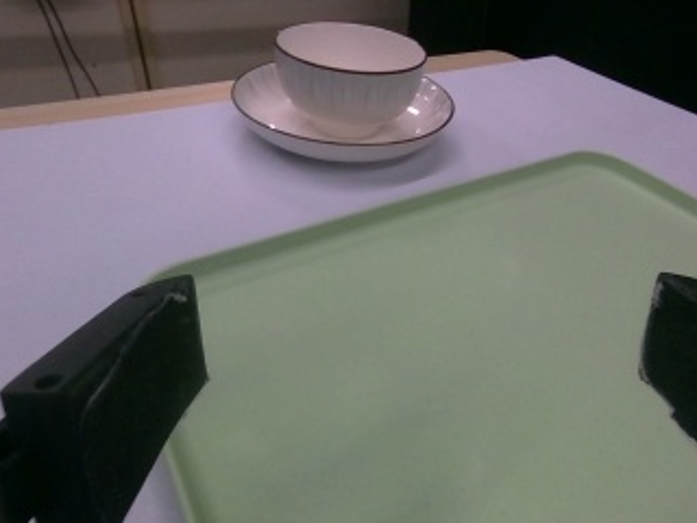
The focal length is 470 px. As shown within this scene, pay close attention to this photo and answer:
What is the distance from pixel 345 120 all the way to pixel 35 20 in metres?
1.279

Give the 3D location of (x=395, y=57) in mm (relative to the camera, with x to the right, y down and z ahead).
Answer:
(39, -166, 382)

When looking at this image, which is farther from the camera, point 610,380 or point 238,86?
point 238,86

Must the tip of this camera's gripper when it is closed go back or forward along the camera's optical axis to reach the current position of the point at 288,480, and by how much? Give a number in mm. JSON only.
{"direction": "forward", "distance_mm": 64}

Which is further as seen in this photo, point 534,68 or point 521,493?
point 534,68

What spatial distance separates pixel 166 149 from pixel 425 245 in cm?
21.3

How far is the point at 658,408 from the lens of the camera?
0.210m

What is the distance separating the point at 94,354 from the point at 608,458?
203 mm

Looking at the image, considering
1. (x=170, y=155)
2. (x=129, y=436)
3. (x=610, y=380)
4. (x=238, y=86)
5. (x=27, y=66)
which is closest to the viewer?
(x=129, y=436)

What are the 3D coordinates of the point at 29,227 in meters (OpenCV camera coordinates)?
(-0.185, -0.020, 0.283)

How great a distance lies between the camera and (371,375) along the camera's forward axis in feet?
0.704

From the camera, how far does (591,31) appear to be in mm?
911

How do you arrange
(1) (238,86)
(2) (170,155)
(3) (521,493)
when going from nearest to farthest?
(3) (521,493) < (2) (170,155) < (1) (238,86)

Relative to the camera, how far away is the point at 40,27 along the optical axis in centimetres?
123.5

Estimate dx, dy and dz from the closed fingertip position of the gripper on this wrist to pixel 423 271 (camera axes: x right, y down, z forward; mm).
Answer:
(28, -2, 157)

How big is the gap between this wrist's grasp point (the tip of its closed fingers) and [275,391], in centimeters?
11.4

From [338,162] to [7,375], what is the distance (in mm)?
244

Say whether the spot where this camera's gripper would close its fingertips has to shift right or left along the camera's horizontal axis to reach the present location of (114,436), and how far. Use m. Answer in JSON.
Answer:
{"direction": "left", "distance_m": 0.047}

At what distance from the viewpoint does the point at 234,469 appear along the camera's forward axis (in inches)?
7.06

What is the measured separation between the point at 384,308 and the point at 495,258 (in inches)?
3.31

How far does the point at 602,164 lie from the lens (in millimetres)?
379

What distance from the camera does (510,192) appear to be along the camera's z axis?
1.117ft

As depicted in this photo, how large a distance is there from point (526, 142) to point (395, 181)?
0.149 meters

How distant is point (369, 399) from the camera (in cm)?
20.5

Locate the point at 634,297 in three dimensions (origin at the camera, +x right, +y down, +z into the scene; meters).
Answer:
(0.167, 0.021, 0.266)

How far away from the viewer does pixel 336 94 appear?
0.325 meters
